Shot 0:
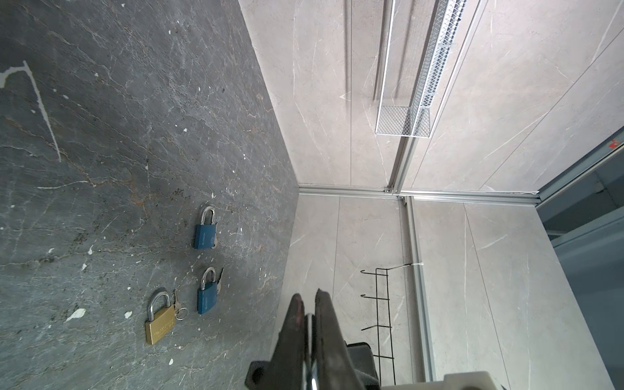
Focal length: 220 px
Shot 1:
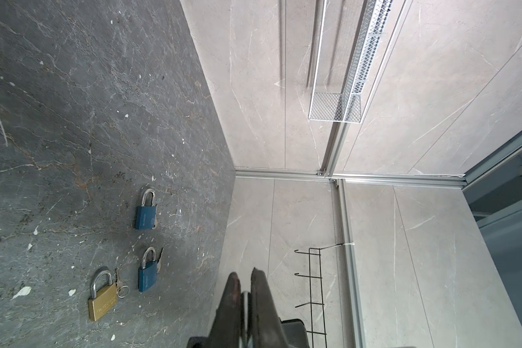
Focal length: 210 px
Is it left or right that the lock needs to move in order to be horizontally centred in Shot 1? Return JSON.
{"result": "right"}

